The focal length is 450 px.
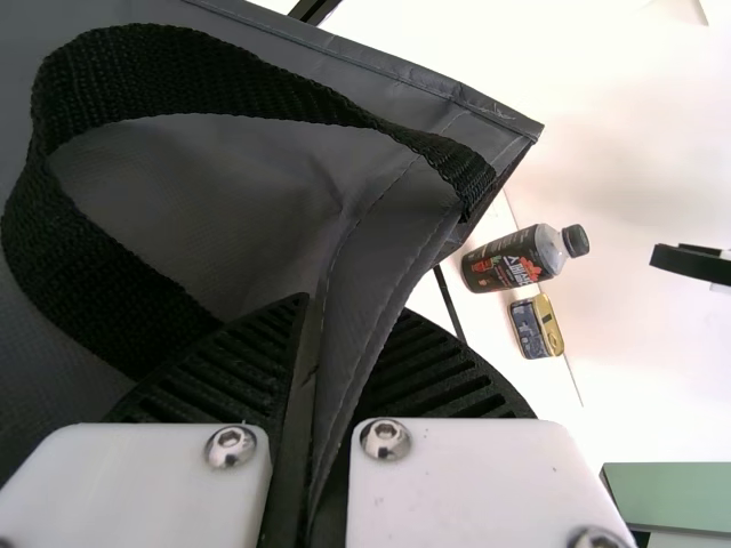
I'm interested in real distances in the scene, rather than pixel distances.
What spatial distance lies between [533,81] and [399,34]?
0.364m

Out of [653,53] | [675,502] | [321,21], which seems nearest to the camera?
[321,21]

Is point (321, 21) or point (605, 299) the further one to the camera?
point (605, 299)

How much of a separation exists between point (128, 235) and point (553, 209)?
0.747m

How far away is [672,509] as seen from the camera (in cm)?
176.7

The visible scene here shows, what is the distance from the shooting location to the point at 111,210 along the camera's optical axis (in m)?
0.192

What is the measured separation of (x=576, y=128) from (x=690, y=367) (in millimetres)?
430

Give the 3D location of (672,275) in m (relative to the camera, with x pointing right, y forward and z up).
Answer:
(0.483, 0.695, -0.014)

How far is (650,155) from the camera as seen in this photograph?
67.6cm

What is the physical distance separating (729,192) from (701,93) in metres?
0.146

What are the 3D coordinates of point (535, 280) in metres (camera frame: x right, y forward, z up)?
(0.231, 0.607, -0.018)

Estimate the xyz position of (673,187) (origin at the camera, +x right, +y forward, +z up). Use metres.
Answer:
(0.466, 0.668, 0.120)

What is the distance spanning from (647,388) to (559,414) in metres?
0.160

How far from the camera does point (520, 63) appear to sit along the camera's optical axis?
706 millimetres

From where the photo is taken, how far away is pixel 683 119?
640 millimetres

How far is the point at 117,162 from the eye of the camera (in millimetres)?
204

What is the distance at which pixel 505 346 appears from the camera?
0.691 m

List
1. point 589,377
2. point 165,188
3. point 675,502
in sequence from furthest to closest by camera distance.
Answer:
point 675,502 → point 589,377 → point 165,188

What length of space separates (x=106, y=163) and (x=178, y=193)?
33 millimetres

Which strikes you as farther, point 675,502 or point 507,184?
point 675,502

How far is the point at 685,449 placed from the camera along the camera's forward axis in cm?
74.7

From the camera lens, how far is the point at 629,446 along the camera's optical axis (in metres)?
0.805
